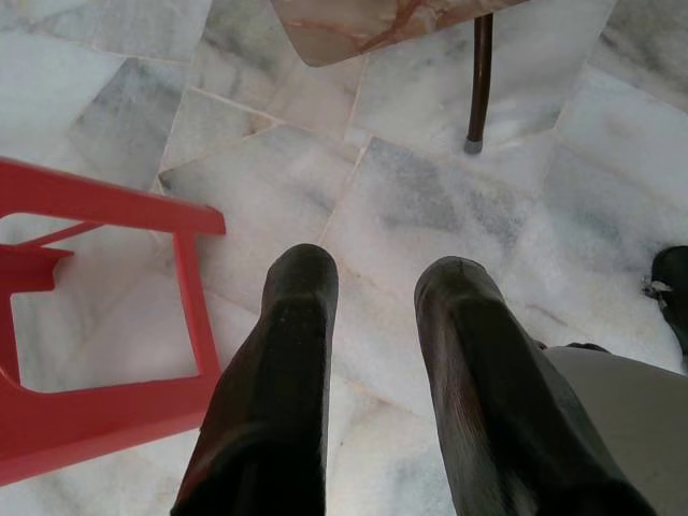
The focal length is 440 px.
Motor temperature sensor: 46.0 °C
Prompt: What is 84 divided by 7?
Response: 84 divided by 7 is 12.

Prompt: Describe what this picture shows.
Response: Two dark gripper fingers point out over a pale marble floor, with a red plastic stool on the left, part of a tabletop and a brown leg at the top, and a pale rounded surface and a dark object on the right.

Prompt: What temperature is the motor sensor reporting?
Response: 46.0 °C

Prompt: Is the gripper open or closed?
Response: The gripper is open, with a gap between its two dark fingers.

Prompt: Please tell me the depth of the surface at x=248, y=73 as seen from the camera. Answer in centimetres.
Response: 73.9

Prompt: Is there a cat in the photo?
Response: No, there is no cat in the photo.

